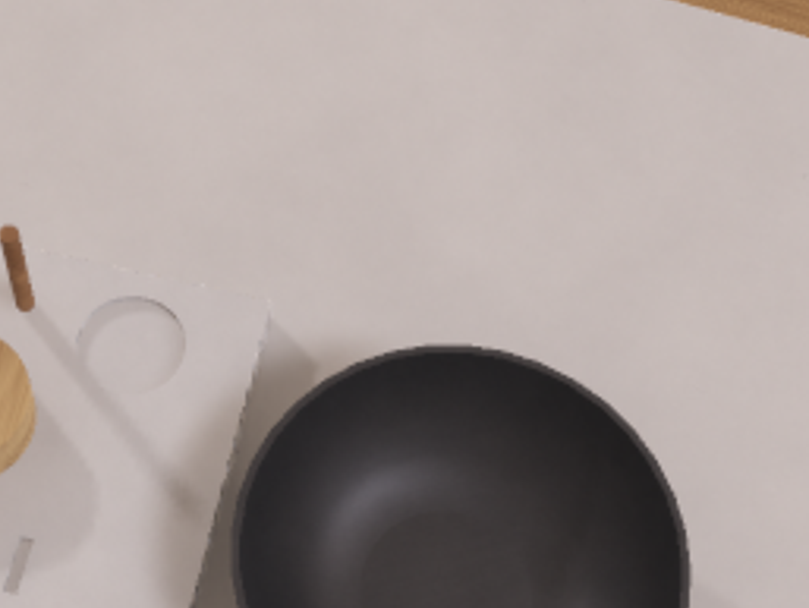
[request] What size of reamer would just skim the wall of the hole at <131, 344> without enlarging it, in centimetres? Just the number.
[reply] 4.1
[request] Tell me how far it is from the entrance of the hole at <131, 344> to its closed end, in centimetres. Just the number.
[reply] 0.4
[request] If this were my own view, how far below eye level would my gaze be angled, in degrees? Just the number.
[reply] 62
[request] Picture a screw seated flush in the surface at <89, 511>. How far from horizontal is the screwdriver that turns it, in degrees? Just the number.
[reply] 90
